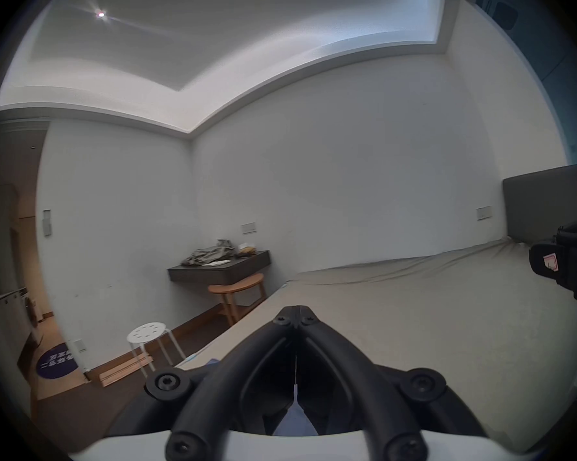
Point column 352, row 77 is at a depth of 123 centimetres.
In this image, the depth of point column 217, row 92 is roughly 168 centimetres.
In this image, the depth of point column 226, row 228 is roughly 198 centimetres.
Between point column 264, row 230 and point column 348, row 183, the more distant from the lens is point column 264, row 230.
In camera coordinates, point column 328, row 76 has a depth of 131 centimetres.
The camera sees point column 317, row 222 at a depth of 155 centimetres.
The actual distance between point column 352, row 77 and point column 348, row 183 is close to 105 centimetres.
